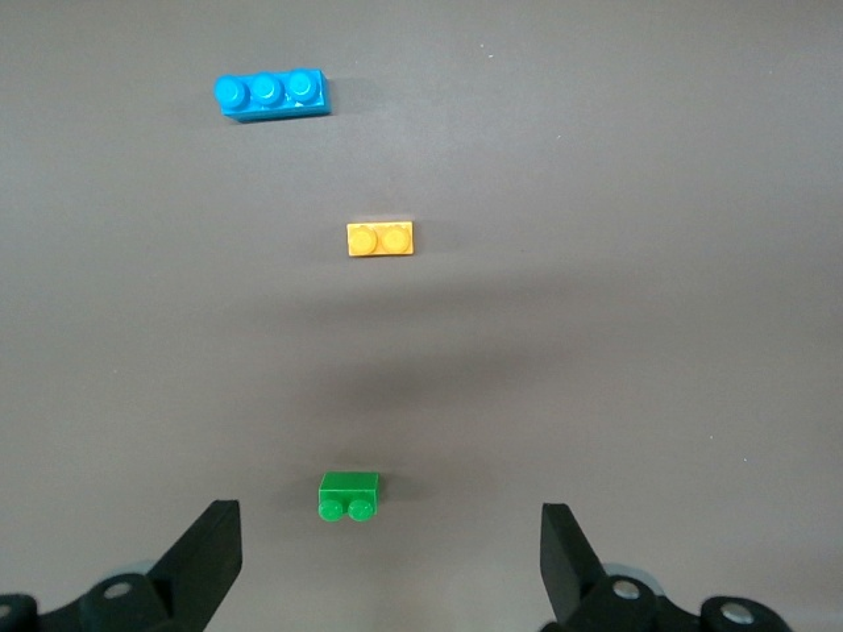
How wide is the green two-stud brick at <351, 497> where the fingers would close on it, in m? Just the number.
0.064
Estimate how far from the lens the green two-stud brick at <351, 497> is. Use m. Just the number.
0.554
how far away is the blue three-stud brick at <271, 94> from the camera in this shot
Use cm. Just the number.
44.7
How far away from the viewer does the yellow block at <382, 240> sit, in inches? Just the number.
19.2
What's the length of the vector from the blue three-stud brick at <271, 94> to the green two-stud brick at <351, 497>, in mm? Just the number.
409
